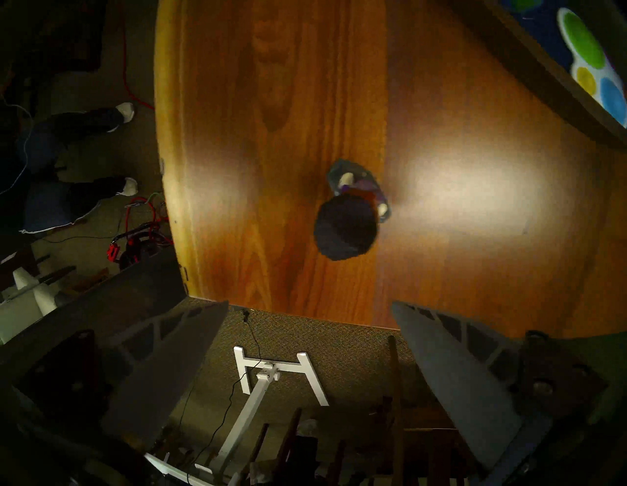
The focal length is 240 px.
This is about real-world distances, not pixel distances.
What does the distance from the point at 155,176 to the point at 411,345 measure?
1468mm

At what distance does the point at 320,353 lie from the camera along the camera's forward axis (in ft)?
4.26

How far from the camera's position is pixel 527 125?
0.548ft

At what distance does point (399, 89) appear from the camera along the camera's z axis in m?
0.19

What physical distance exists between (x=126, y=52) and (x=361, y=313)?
170.0 centimetres

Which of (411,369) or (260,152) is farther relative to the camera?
(411,369)

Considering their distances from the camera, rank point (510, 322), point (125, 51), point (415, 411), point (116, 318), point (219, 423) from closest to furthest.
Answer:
point (510, 322), point (116, 318), point (415, 411), point (125, 51), point (219, 423)

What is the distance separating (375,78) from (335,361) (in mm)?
1371

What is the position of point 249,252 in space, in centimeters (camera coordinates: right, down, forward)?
(-7.3, 1.4, 28.8)

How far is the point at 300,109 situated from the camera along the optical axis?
0.22m

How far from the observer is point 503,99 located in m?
0.17

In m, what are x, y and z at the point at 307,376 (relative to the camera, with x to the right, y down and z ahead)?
(-0.010, 0.807, 1.364)

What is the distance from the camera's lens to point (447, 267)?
23.0 centimetres

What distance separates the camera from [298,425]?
57.51 inches

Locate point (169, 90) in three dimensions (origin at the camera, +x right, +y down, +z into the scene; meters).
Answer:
(-0.160, -0.173, 0.243)

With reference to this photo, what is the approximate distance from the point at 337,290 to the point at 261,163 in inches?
6.41

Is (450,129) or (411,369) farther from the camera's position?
(411,369)

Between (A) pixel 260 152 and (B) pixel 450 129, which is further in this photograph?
(A) pixel 260 152

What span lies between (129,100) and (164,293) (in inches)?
52.51

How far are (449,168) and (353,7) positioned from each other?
0.548 feet

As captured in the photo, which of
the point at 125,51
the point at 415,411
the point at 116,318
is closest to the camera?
the point at 116,318

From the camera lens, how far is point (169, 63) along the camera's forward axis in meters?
0.23

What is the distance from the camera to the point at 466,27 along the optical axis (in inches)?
6.07
